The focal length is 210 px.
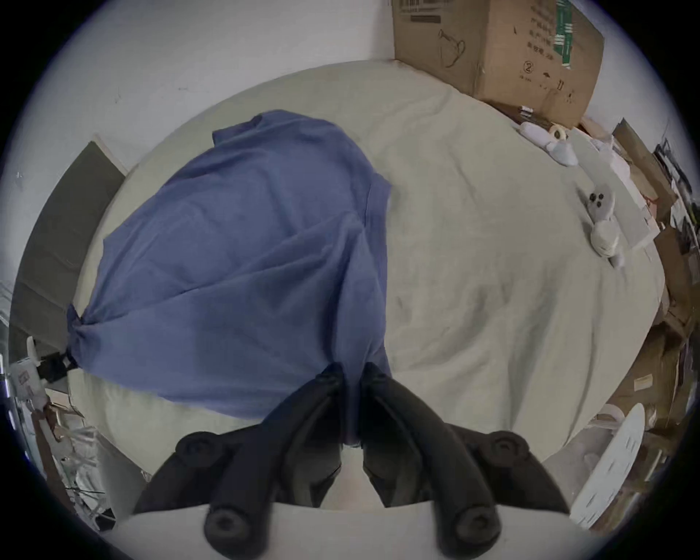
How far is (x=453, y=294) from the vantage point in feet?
0.48

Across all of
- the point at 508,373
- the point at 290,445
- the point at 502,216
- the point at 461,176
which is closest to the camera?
the point at 290,445

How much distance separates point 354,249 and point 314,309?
5.4cm

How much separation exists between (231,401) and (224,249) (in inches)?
5.49

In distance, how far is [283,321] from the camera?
151 millimetres

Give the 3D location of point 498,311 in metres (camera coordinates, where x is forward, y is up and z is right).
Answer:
(0.136, -0.025, 0.117)

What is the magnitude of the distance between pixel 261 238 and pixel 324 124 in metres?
0.18

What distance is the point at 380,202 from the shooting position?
0.18 metres

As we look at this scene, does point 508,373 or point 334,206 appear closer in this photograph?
point 508,373

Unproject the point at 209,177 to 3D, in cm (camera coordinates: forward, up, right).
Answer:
(21.8, 14.0, -19.1)

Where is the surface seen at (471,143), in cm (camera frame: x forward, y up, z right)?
(21.8, 19.4, 17.1)

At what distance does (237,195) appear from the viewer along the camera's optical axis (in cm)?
20.1

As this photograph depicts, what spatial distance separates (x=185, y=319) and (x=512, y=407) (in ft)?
0.93

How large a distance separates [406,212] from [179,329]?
9.36 inches

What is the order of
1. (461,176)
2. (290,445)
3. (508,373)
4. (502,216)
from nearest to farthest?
(290,445) → (508,373) → (502,216) → (461,176)

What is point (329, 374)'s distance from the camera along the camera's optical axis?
0.300 ft

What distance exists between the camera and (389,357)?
13.7cm

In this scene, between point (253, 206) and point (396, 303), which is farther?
point (253, 206)

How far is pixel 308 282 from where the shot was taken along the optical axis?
157 millimetres

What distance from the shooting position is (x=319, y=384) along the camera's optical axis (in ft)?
0.27

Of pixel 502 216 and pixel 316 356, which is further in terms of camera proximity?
pixel 502 216

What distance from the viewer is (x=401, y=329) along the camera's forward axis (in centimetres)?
14.3

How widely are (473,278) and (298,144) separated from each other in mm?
245
